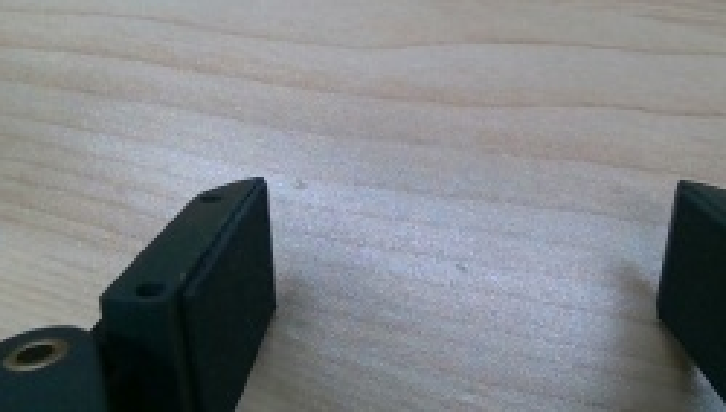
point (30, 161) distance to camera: 124 mm
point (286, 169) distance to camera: 119 mm
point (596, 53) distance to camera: 127 mm
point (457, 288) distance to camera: 105 mm
